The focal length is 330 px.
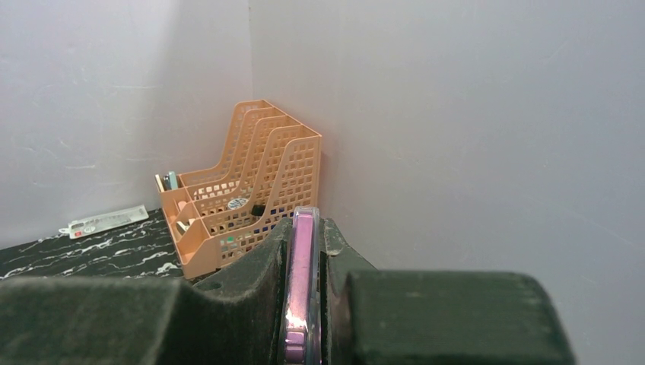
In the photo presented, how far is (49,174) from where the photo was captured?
77.2 cm

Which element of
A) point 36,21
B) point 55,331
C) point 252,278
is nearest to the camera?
point 55,331

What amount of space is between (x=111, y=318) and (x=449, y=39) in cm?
55.4

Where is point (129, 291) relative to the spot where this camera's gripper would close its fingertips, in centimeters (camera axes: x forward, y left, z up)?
(-11.6, 1.2, 0.7)

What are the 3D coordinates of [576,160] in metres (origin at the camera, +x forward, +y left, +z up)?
(0.395, -0.307, 0.031)

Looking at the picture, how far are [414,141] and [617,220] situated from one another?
0.970 ft

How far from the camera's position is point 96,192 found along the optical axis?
849 mm

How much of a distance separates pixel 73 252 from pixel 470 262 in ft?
2.74

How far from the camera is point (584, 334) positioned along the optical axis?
0.43m

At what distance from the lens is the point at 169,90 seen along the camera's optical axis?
33.77 inches

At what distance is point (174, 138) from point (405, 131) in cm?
64.8

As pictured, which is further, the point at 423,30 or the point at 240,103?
the point at 240,103

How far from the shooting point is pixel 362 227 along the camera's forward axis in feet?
2.40

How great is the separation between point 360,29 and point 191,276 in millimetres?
604

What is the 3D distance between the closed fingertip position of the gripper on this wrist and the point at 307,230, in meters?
0.03

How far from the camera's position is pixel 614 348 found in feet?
1.32

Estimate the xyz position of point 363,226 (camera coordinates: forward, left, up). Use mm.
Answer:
(726, -90, -89)

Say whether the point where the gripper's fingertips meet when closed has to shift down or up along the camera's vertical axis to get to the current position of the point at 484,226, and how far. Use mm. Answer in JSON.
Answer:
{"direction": "down", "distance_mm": 45}

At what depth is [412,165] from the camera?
592mm

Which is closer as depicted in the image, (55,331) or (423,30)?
(55,331)

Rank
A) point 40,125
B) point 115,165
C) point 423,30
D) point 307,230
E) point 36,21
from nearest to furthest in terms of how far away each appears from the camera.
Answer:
1. point 307,230
2. point 423,30
3. point 36,21
4. point 40,125
5. point 115,165

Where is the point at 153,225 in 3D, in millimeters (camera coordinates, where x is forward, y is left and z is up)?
(849, 439, -102)

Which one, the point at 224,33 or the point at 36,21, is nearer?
the point at 36,21

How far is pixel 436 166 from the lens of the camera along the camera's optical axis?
552 mm

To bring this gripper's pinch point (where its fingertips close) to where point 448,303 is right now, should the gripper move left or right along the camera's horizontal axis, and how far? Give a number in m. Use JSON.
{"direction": "right", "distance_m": 0.020}

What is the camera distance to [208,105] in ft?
3.06

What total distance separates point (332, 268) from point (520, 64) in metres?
0.46
